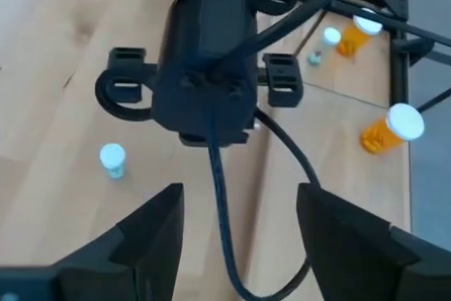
- What left-right shift would put the TCP in line with the small bottle at (396, 130) (millimetres)? A rough figure will do. Reply in plain English.
- 216 mm to the right, roughly.
